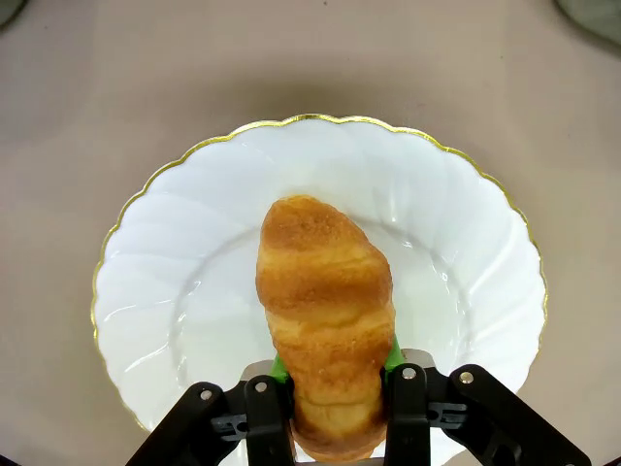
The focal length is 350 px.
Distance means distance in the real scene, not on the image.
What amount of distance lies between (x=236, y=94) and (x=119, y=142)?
0.181 feet

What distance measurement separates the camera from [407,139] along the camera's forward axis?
119mm

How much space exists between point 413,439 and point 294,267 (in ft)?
0.20

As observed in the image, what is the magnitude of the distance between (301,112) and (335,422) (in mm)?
113

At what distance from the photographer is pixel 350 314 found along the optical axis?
108 millimetres

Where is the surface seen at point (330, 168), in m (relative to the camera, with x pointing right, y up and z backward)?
(0.007, 0.025, -0.124)

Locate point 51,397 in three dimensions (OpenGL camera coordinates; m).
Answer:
(-0.192, -0.118, -0.190)

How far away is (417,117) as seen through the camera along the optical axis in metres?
0.13

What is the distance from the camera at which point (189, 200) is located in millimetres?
127

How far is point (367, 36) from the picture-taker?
0.391ft

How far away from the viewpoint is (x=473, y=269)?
5.41 inches

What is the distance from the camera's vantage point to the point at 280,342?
111 mm

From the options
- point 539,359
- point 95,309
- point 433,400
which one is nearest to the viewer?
point 433,400

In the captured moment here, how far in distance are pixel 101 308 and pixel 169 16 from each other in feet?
0.44

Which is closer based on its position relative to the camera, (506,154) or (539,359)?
(506,154)

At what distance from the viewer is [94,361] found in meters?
0.17

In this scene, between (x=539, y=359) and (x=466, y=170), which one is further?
(x=539, y=359)

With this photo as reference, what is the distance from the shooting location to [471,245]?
13.3 cm

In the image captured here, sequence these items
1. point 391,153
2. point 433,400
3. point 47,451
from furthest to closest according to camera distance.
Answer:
point 47,451 > point 391,153 > point 433,400

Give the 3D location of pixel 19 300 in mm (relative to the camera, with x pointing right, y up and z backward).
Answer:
(-179, -38, -161)

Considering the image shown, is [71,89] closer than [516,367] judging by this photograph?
Yes

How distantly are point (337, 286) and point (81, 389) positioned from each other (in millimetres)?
197

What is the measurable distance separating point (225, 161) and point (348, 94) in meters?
0.05
